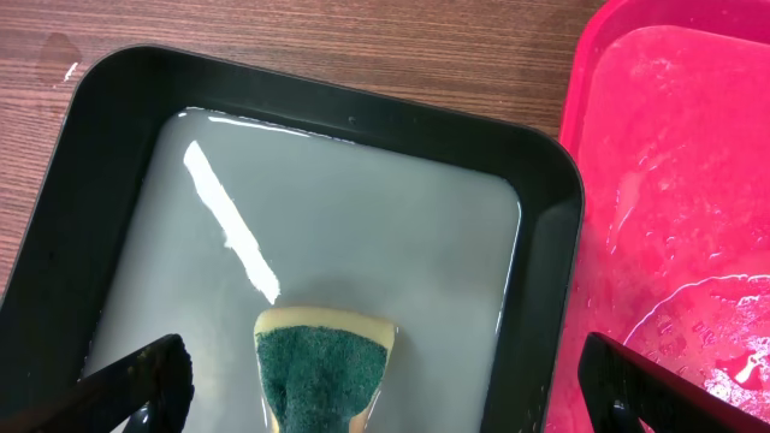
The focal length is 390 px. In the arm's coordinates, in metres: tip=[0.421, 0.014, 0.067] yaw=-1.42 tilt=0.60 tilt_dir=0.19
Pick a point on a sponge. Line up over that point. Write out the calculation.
Sponge: pixel (325, 347)
Going straight down, the gripper lands at: (385, 323)
Gap right in the image ≈ -0.021 m
Gap up in the image ≈ -0.007 m
Image right, in the arm's axes = (cos(yaw), sin(yaw)) = (cos(-1.42), sin(-1.42)) = (0.150, -0.989)
Image up, in the arm's axes = (-sin(yaw), cos(yaw)) = (0.989, 0.150)
Move = gap right * image right + gap up * image up = -0.021 * (0.150, -0.989) + (-0.007) * (0.989, 0.150) = (-0.010, 0.020) m
Goal = tip + move = (0.421, 0.014) + (-0.010, 0.020) = (0.411, 0.034) m
Distance to move = sqrt((-0.010)^2 + 0.020^2) = 0.022 m
Lined up to begin with (within 0.02 m)? 0.022 >= 0.02, so no
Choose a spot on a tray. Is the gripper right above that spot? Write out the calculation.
Tray: pixel (153, 79)
Going straight down, the gripper lands at: (385, 323)
Gap right in the image ≈ -0.098 m
Gap up in the image ≈ 0.099 m
Image right, in the arm's axes = (cos(yaw), sin(yaw)) = (cos(-1.42), sin(-1.42)) = (0.150, -0.989)
Image up, in the arm's axes = (-sin(yaw), cos(yaw)) = (0.989, 0.150)
Move = gap right * image right + gap up * image up = -0.098 * (0.150, -0.989) + 0.099 * (0.989, 0.150) = (0.083, 0.112) m
Goal = tip + move = (0.421, 0.014) + (0.083, 0.112) = (0.504, 0.126) m
Distance to move = sqrt(0.083^2 + 0.112^2) = 0.139 m
Lined up (within 0.02 m)? 0.139 >= 0.02, so no
